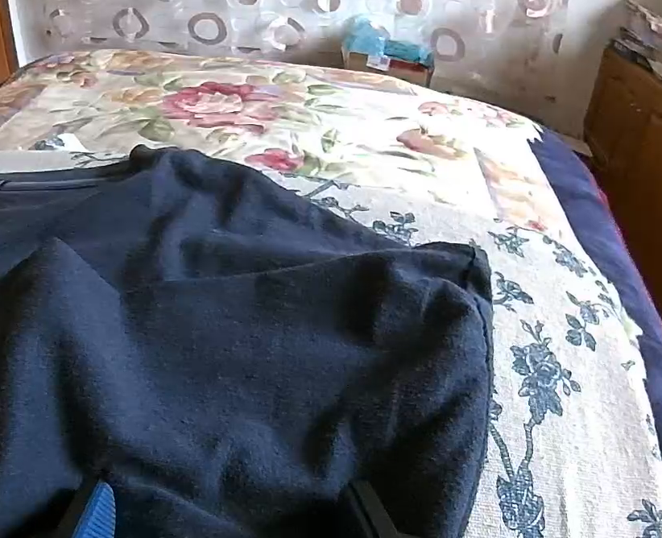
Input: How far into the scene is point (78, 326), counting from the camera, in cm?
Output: 12.5 cm.
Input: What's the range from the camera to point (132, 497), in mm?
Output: 96 mm.
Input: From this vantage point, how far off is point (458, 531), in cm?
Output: 10.2 cm.
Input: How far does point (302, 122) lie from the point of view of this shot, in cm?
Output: 81.2 cm.
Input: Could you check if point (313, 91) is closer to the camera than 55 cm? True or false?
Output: False.
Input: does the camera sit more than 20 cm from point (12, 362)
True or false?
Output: False.
